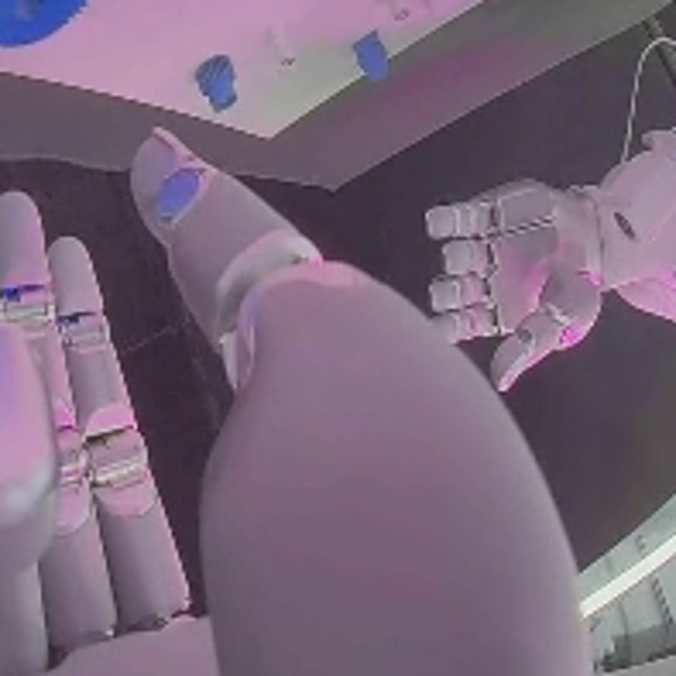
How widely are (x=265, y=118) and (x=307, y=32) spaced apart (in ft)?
0.353

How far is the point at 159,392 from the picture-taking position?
35.12 inches

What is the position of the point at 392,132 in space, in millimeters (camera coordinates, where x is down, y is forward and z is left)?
(-217, 606, -80)

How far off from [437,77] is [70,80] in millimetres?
384

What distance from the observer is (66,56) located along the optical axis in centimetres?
16.2

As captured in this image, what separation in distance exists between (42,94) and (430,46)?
311mm

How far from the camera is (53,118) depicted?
0.653 ft

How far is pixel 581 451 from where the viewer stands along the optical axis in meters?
1.145

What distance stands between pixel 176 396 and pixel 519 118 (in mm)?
788

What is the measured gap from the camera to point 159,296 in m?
0.936

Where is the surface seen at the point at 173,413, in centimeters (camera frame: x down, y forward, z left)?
(12.5, 90.1, 33.4)

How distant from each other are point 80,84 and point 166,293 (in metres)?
0.788

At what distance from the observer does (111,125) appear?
24.1 cm

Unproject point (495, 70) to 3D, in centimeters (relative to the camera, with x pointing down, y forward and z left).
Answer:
(-25.6, 53.4, -20.5)

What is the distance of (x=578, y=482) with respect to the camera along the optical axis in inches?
45.63

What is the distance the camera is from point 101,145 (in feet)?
0.838

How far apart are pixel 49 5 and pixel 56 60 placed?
0.066 m

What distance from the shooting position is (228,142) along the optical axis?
36.6cm
